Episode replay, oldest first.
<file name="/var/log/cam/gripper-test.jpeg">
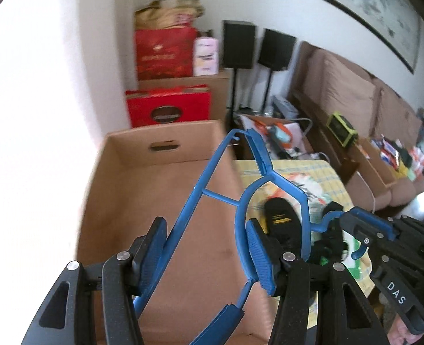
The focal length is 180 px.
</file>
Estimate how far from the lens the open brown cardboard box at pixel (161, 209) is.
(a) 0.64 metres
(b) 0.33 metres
(b)
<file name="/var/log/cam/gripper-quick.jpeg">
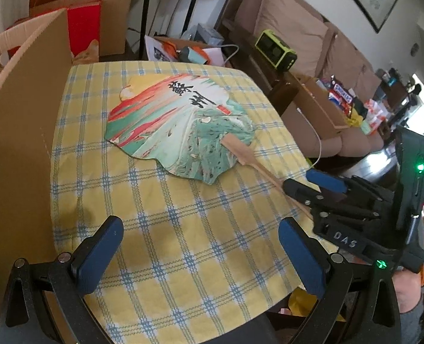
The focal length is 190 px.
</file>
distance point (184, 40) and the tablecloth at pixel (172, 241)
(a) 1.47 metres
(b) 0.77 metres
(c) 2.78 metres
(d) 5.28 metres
(b)
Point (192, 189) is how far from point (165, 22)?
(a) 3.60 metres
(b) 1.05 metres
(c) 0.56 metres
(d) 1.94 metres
(b)
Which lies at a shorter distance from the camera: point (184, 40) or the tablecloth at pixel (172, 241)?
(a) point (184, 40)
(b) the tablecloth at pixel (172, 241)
(b)
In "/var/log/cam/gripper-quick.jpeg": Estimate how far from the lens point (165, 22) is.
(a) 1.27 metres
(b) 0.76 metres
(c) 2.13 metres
(b)
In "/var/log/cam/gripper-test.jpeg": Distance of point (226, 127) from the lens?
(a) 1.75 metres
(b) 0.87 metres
(b)
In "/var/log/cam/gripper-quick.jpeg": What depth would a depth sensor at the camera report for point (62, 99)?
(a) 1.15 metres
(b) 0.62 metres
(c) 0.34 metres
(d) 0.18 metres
(d)
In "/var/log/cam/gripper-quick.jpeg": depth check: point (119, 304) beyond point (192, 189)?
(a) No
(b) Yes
(a)
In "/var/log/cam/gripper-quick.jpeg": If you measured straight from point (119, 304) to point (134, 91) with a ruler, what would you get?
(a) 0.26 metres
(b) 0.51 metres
(a)
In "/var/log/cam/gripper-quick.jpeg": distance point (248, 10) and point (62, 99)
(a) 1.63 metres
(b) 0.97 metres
(b)
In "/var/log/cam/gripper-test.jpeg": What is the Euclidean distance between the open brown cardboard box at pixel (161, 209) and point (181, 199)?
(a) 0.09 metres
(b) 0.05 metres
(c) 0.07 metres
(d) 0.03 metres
(b)
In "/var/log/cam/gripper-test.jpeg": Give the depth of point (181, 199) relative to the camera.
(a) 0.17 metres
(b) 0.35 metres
(b)
